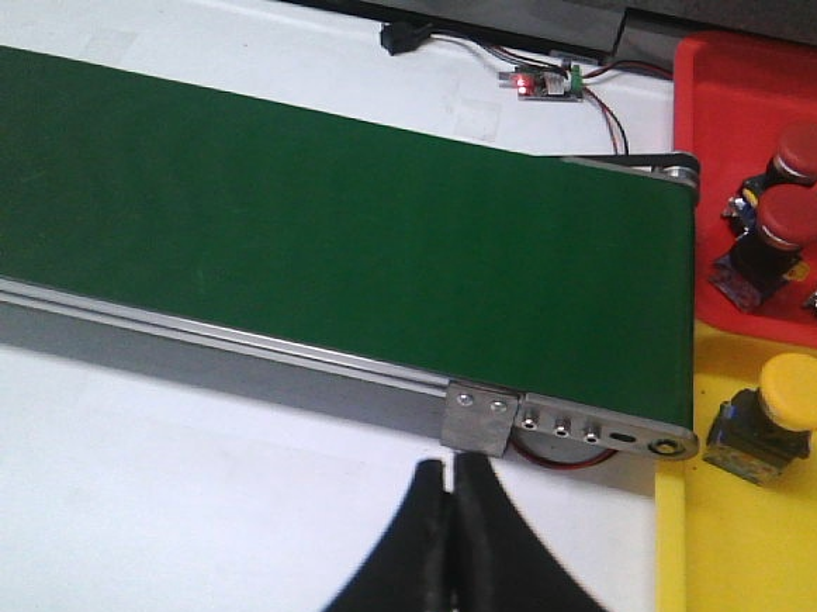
To bring the jaws onto the yellow tray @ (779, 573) vertically in the wrist view, the gripper should travel sixteen centimetres down.
The lateral offset of the red button @ (810, 151) from the gripper fingertips is twenty centimetres right.
To grasp the yellow button @ (805, 397), the jaws have to slide right.
